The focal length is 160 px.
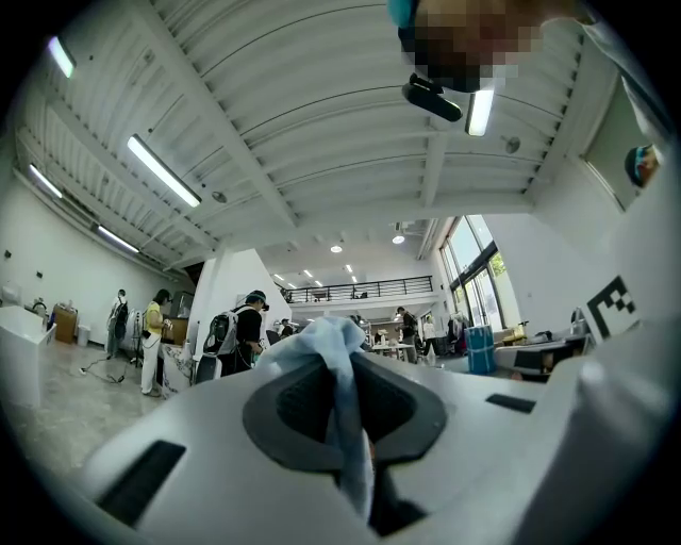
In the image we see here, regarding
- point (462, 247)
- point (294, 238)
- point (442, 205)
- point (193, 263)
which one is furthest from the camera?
point (462, 247)

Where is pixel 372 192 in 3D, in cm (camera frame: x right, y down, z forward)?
(43.4, -106.6, 197.0)

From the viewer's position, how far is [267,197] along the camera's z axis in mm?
1797

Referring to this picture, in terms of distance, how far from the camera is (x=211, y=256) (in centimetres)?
283.3

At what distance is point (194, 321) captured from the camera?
244.4 centimetres

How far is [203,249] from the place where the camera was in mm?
2834

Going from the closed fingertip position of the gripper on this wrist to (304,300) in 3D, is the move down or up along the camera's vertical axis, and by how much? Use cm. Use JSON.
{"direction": "down", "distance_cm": 126.4}

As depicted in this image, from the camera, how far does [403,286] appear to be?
21.978ft

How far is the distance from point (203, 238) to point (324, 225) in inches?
97.09

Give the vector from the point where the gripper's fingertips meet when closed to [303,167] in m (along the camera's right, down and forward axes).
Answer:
(-0.426, -1.267, 1.528)

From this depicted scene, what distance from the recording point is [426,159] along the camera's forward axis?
147.1cm

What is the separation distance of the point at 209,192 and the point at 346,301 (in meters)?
6.205

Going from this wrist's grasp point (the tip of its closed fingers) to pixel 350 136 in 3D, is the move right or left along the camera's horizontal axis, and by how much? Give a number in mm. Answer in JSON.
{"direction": "right", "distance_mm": 97}

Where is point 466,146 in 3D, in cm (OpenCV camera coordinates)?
(140.7, -140.8, 122.7)

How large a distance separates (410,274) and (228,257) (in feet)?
21.699

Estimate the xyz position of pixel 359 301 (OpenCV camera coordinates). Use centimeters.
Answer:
(83.7, 128.3, 695.5)

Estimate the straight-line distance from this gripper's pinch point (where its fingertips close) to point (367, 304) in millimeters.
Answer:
6980

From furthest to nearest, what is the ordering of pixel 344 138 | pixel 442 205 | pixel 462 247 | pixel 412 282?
pixel 412 282
pixel 462 247
pixel 442 205
pixel 344 138

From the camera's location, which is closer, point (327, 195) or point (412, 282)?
point (327, 195)

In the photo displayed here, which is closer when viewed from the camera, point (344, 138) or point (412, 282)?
point (344, 138)

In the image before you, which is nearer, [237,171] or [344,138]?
[344,138]

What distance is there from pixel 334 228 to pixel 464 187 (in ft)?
6.385

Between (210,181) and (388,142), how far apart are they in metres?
2.241

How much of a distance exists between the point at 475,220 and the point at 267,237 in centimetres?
527.2

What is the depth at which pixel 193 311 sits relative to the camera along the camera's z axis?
2.551 meters

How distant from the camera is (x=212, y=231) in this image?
256.8 centimetres

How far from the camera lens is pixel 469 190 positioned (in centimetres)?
175.2
